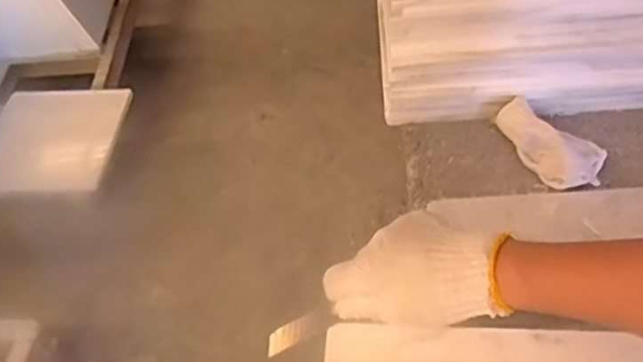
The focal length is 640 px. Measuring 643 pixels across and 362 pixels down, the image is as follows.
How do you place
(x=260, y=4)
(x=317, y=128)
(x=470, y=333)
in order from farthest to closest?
(x=260, y=4), (x=317, y=128), (x=470, y=333)

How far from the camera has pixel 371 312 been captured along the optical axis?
1.541ft

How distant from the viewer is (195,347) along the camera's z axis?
1370 mm

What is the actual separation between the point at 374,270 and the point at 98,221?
1.19m

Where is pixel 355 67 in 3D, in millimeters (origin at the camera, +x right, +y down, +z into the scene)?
(102, -320, 1787)

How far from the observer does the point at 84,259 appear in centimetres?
151.2

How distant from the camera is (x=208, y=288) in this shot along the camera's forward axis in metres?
1.42

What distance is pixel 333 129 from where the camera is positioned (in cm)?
173.5

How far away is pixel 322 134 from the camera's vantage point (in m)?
1.74

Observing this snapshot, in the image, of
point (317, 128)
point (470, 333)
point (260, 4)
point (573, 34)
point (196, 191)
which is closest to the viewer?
point (470, 333)

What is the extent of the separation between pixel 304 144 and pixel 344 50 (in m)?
0.32

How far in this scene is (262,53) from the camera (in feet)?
6.49

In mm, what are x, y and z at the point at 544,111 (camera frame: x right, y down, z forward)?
(244, -76, 666)

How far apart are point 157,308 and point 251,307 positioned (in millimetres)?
194

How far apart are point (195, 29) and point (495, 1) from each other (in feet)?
5.29

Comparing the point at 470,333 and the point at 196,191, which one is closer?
the point at 470,333

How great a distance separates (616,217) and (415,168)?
20.6cm

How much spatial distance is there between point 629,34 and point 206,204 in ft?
3.54

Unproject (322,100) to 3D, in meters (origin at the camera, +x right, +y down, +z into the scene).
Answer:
(0.011, -0.227, 1.793)

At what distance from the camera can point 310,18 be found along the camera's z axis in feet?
6.52

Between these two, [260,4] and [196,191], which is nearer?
[196,191]

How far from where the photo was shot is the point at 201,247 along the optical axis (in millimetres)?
1483
